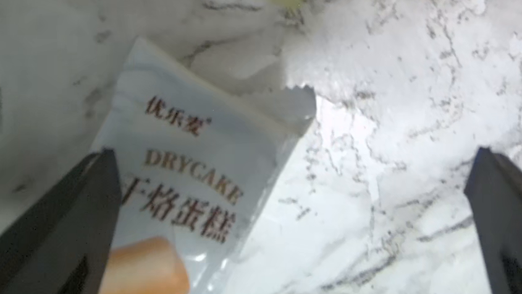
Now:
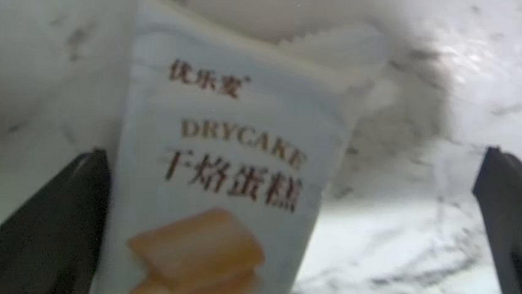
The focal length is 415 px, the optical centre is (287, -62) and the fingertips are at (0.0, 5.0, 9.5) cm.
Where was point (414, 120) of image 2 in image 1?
[357, 147]
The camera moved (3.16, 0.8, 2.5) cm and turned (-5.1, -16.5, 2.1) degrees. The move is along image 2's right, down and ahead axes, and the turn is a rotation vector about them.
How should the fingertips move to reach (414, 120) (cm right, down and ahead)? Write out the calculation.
In image 1: (357, 147)
Lens distortion: small
With the camera's turn undone = (357, 147) rotated by (5.1, 16.5, -2.1) degrees = (492, 115)
Parallax in x = 492 - 414 = 78 px
Pixels from centre = 492 - 287 = 205 px
Depth = (focal length * move right - pixels from centre * move ahead) / parallax = (415 * 3.16 - 205 * 2.5) / 78 = (1311.4 - 512.5) / 78 = 798.9 / 78 = 10.2 cm
Right of the camera: about 3.1 cm
Down from the camera: about 4.2 cm
Offset = (right, down, depth) - fingertips = (3.1, 4.2, 10.2) - (0.0, 5.0, 9.5) = (3.1, -0.8, 0.7) cm
Between the fingers? maybe
